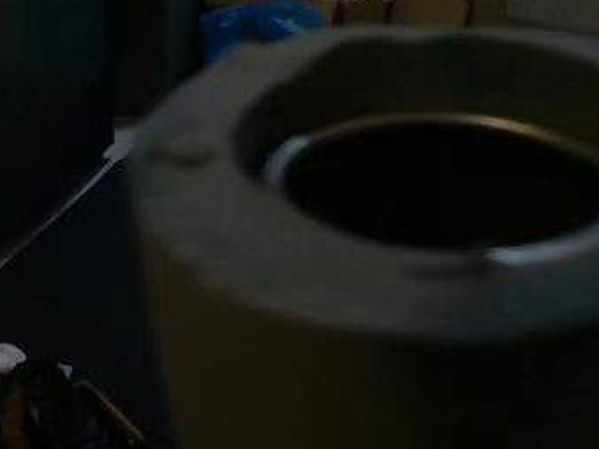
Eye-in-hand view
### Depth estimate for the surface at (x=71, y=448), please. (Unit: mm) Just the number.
707

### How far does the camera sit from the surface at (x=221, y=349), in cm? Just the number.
6.3

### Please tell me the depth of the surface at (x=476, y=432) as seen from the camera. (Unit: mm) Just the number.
65

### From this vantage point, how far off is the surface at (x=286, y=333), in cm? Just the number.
6.0

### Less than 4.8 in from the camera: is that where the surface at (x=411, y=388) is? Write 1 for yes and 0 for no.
1

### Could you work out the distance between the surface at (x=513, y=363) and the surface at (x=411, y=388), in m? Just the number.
0.010

